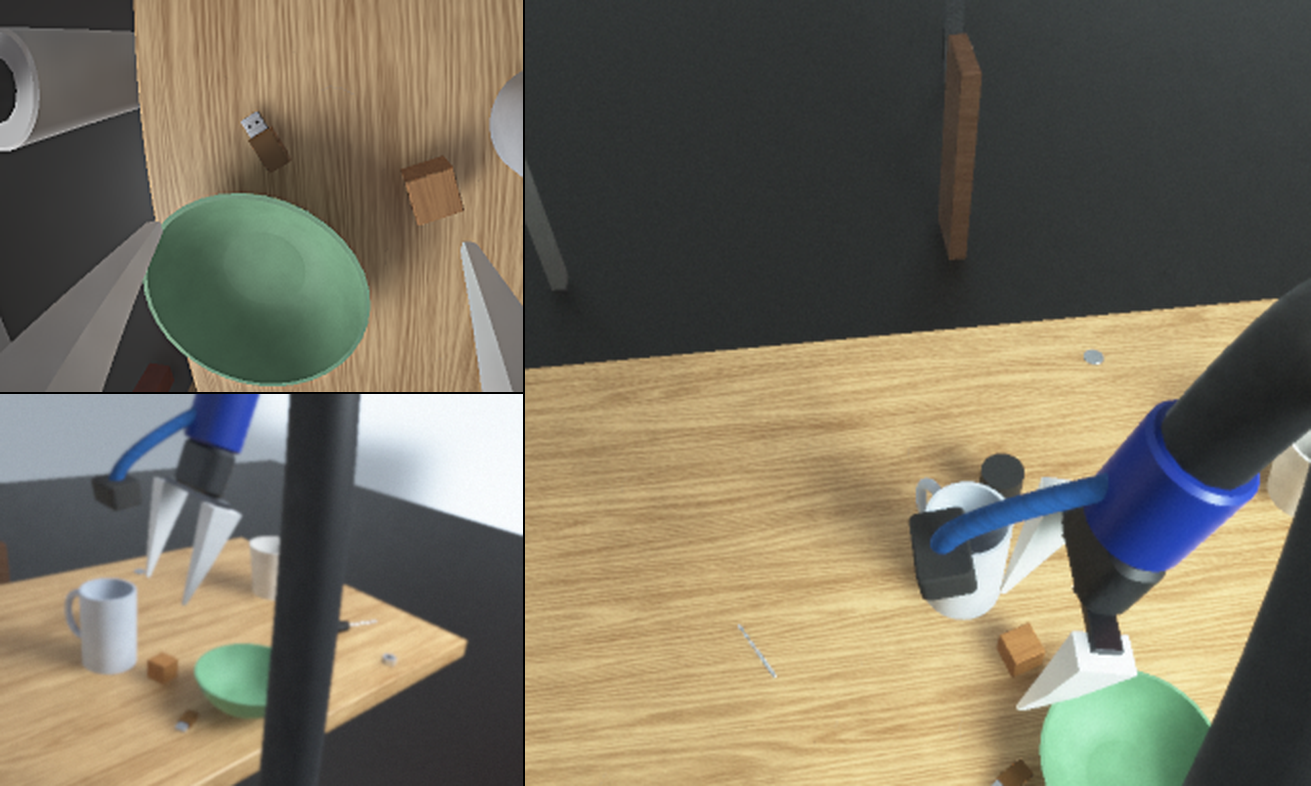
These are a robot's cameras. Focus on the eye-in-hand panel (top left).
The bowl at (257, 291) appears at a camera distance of 29.5 cm.
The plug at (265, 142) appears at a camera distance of 25.4 cm.
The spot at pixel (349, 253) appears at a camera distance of 22.6 cm.
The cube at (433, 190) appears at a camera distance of 22.4 cm.
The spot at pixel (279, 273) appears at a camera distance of 28.6 cm.
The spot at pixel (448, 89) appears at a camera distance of 22.9 cm.
